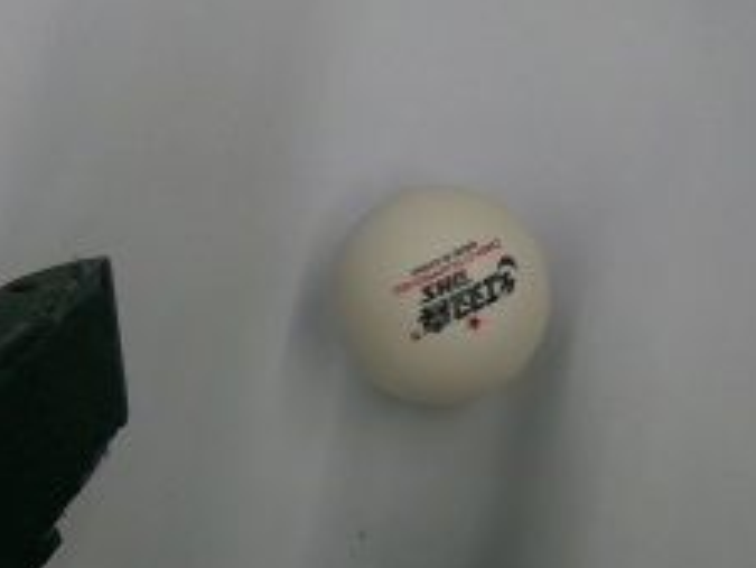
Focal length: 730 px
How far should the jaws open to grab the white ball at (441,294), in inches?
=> 1.4 in
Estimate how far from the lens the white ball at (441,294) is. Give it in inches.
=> 4.7 in
